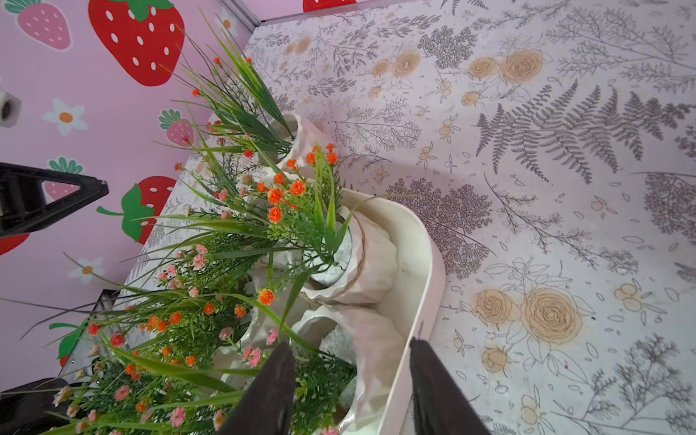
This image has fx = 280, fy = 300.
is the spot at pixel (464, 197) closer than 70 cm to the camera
Yes.
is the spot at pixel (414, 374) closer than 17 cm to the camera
Yes.
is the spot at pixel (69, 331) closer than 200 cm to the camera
Yes.
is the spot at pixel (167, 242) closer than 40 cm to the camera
No.
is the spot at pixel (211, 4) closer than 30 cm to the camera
No.
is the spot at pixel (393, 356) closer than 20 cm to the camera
No.
